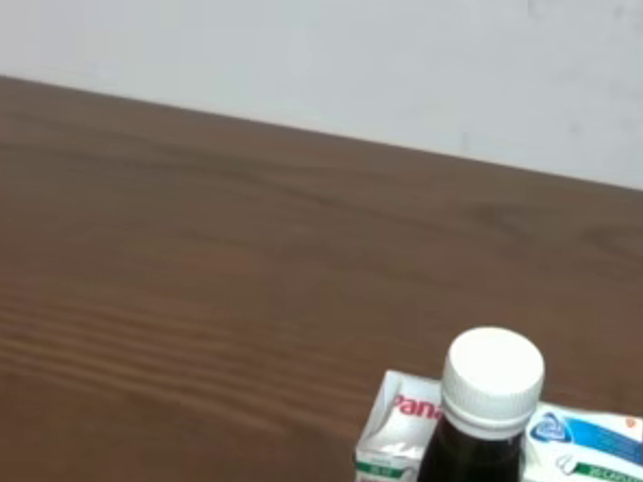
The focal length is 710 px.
Check whether the point at (459, 457) lies at a greater depth than the point at (83, 363). -> No.
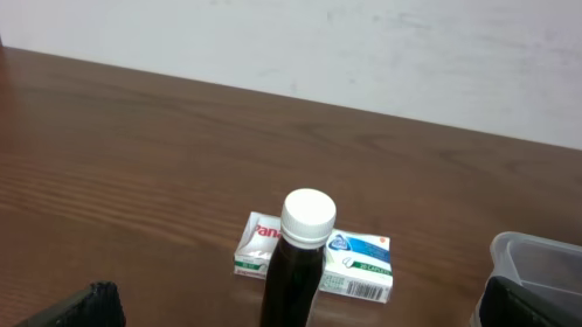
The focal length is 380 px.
Check whether the point at (40, 241) lies at a greater depth than the point at (519, 321). -> Yes.
